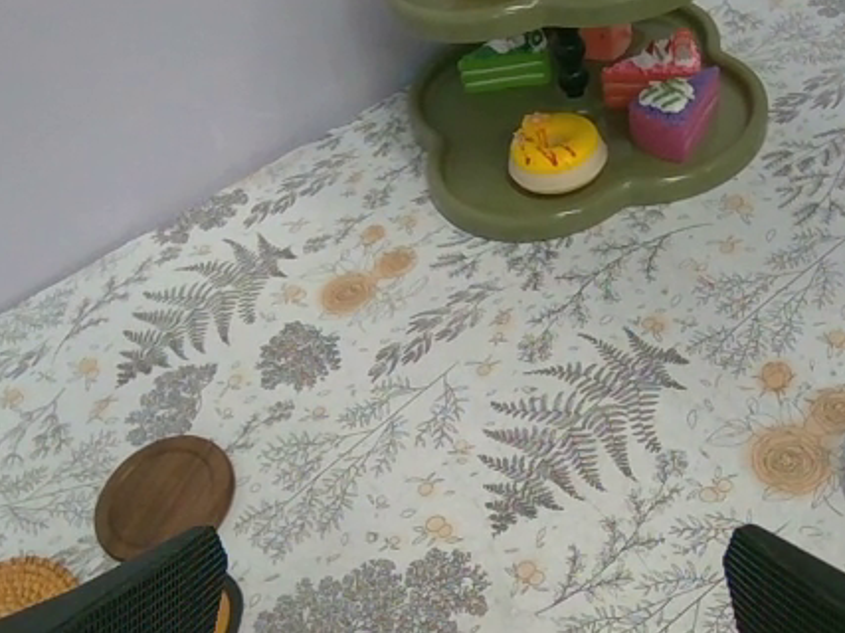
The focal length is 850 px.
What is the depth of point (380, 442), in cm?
51.5
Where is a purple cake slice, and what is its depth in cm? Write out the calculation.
Position in the image: (669, 113)
Edges: (656, 154), (682, 77)
Apparent size = √((682 - 656)² + (154 - 77)²) = 81 px
Actual size ≈ 5.5 cm
Depth = focal length × actual size / apparent size = 850 × 5.5 / 81 = 57.7 cm
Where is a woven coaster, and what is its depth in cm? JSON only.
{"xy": [16, 582], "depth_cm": 50.4}
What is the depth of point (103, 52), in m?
0.58
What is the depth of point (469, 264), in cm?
58.6
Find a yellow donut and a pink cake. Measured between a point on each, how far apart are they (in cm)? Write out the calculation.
Yellow donut: pixel (559, 153), depth ≈ 58.2 cm
Pink cake: pixel (669, 58), depth ≈ 60.8 cm
Gap in the image plane ≈ 11.2 cm
Depth gap = 60.8 - 58.2 = 2.6 cm
Straight-line distance = √(gap in the image plane² + depth gap²) = √(11.2² + 2.6²) = 11.5 cm
